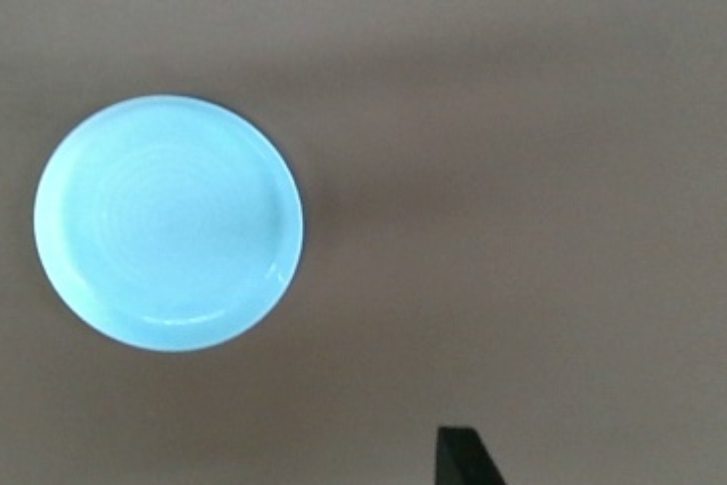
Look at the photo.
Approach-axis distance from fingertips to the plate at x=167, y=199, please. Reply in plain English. Estimated 38.3 cm.
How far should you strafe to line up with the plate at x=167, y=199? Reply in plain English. My estimate is 5.6 cm to the left.
